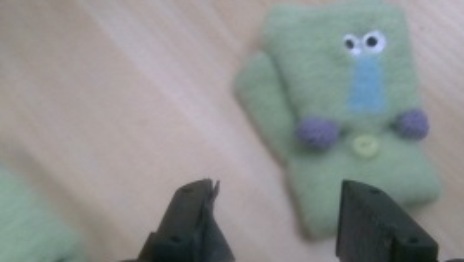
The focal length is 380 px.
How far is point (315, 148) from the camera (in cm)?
15.7
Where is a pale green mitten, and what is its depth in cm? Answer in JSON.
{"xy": [328, 84], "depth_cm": 16.2}
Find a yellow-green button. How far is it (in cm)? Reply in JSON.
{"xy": [366, 146], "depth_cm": 15.9}
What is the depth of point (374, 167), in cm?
15.6
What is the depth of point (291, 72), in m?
0.164
